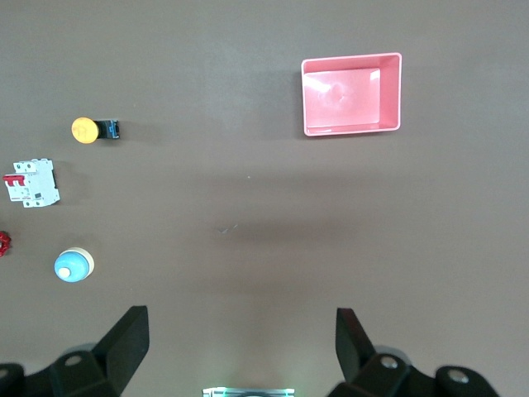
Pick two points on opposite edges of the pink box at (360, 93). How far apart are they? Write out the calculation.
Physical size ≈ 14.9 cm
Edge pixels: (303, 97), (400, 91)
Size in pixels = √((400 - 303)² + (97 - 91)²) = 97 px
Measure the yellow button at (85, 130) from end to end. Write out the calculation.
Physical size ≈ 3.9 cm
Edge pixels: (75, 120), (94, 140)
Size in pixels = √((94 - 75)² + (140 - 120)²) = 28 px
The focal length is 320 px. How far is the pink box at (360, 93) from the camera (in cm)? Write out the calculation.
Distance from the camera = focal length × physical size / size in pixels = 320 × 14.9 / 97 = 49.2 cm
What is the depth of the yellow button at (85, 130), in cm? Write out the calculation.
Distance from the camera = focal length × physical size / size in pixels = 320 × 3.9 / 28 = 44.6 cm
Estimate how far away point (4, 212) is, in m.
0.585
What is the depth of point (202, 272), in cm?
61.2
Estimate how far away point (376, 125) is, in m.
0.527
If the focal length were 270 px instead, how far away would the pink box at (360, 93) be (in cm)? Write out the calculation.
Distance from the camera = focal length × physical size / size in pixels = 270 × 14.9 / 97 = 41.5 cm
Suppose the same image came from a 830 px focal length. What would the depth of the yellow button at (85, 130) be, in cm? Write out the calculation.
Distance from the camera = focal length × physical size / size in pixels = 830 × 3.9 / 28 = 115.6 cm
